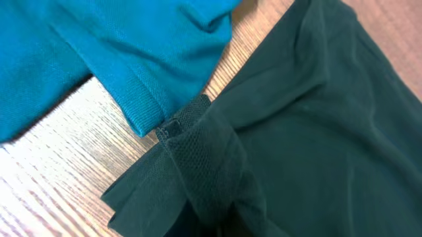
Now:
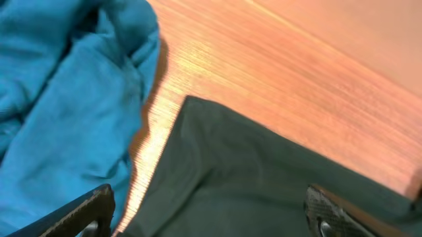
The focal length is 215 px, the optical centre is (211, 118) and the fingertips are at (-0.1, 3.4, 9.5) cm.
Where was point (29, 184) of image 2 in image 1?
out of view
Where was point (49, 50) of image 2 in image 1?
out of view
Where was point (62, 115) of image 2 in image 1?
out of view
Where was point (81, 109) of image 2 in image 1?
out of view
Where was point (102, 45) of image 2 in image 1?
out of view
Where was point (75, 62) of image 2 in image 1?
out of view
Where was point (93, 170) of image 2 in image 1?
[193, 4]
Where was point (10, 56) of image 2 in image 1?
out of view
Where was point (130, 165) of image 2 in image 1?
[231, 31]
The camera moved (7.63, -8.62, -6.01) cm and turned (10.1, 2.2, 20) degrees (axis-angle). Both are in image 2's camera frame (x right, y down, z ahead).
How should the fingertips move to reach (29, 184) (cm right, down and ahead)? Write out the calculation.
In image 1: out of view, so can't triangulate
Depth by eye ≈ 18.8 cm
Right of the camera ≈ -16.2 cm
Down from the camera ≈ 5.8 cm
Offset = (right, down, depth) - fingertips = (-16.2, 5.8, 18.8) - (-0.1, 3.4, 9.5) = (-16.1, 2.4, 9.3) cm
Between the fingers? no
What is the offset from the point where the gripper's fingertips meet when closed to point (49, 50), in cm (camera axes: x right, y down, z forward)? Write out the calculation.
In image 1: out of view, so can't triangulate
Depth by eye ≈ 20.4 cm
Right of the camera ≈ -15.7 cm
Down from the camera ≈ -6.6 cm
Offset = (right, down, depth) - fingertips = (-15.7, -6.6, 20.4) - (-0.1, 3.4, 9.5) = (-15.6, -10.0, 10.9) cm
Between the fingers? no
